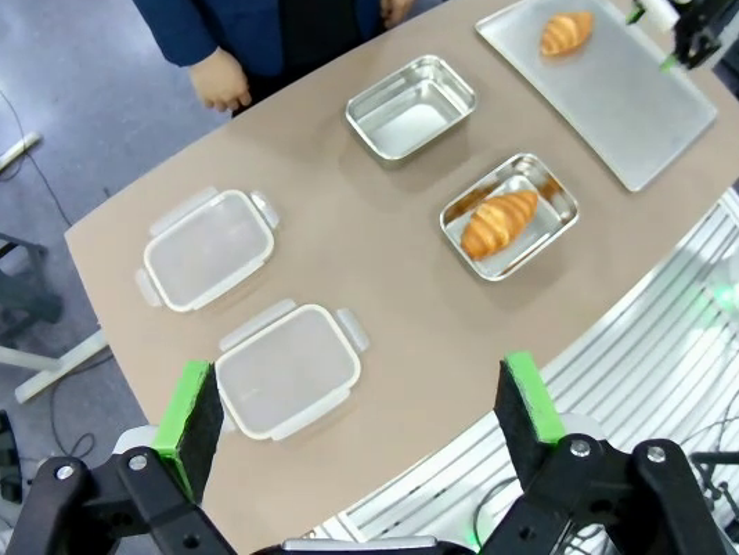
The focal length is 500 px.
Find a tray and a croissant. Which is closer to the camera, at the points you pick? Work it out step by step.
Tray: at (638, 115), depth ≈ 78.1 cm
Croissant: at (503, 216), depth ≈ 67.4 cm
Compare the depths: 67.4 < 78.1
Closer: croissant
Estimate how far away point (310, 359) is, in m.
0.671
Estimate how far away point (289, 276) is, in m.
0.711
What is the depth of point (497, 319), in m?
0.679
